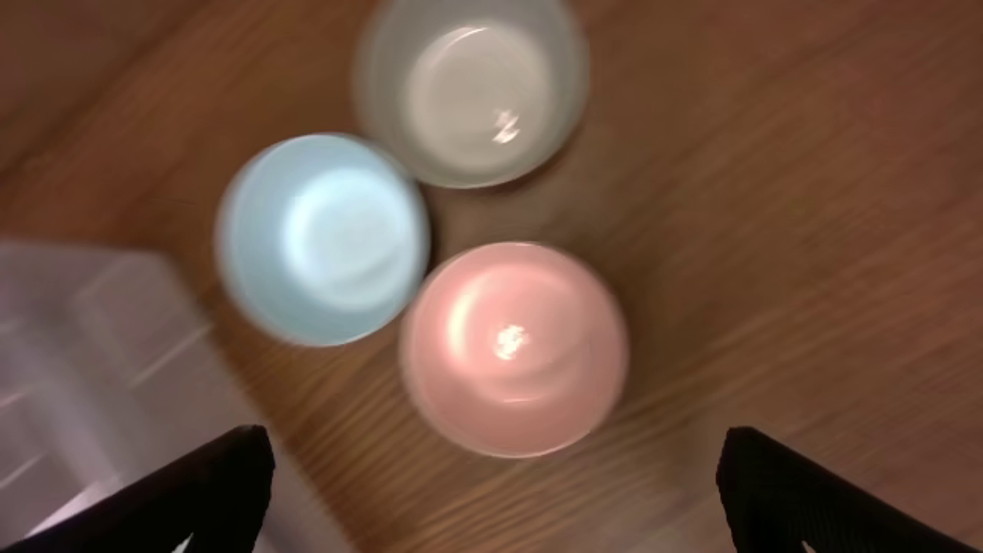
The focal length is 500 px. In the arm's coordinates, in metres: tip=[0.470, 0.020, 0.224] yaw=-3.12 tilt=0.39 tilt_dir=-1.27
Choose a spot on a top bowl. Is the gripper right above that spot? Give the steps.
Top bowl: at (472, 63)
Spot straight below the gripper: (528, 311)
Offset right in the image ≈ -0.039 m
Offset up in the image ≈ 0.161 m
Image right, in the arm's axes = (cos(yaw), sin(yaw)) = (cos(-3.12), sin(-3.12)) = (-1.000, -0.022)
Image up, in the arm's axes = (-sin(yaw), cos(yaw)) = (0.022, -1.000)
Move = offset right × image right + offset up × image up = -0.039 × (-1.000, -0.022) + 0.161 × (0.022, -1.000) = (0.043, -0.160) m
New position = tip + move = (0.470, 0.020) + (0.043, -0.160) = (0.513, -0.140) m
Distance to move = √(0.043² + (-0.160)²) = 0.166 m
Lined up (within 0.02 m)? 0.166 ≥ 0.02, so no
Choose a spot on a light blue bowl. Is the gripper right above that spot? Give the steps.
Light blue bowl: at (323, 237)
Spot straight below the gripper: (528, 311)
Offset right in the image ≈ -0.142 m
Offset up in the image ≈ 0.047 m
Image right, in the arm's axes = (cos(yaw), sin(yaw)) = (cos(-3.12), sin(-3.12)) = (-1.000, -0.022)
Image up, in the arm's axes = (-sin(yaw), cos(yaw)) = (0.022, -1.000)
Move = offset right × image right + offset up × image up = -0.142 × (-1.000, -0.022) + 0.047 × (0.022, -1.000) = (0.143, -0.044) m
New position = tip + move = (0.470, 0.020) + (0.143, -0.044) = (0.613, -0.024) m
Distance to move = √(0.143² + (-0.044)²) = 0.150 m
Lined up (within 0.02 m)? 0.150 ≥ 0.02, so no
